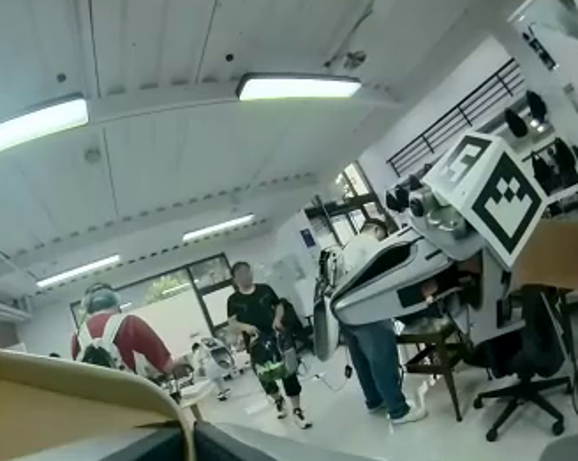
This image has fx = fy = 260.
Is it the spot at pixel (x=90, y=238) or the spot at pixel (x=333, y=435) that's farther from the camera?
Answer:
The spot at pixel (x=90, y=238).
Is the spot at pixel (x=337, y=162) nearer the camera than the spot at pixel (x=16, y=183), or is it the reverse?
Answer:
The spot at pixel (x=16, y=183).
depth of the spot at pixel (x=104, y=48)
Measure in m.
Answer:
1.27 meters.
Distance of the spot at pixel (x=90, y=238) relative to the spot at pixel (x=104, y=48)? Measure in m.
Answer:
2.49 meters.
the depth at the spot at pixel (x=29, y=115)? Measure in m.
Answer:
0.92 meters.
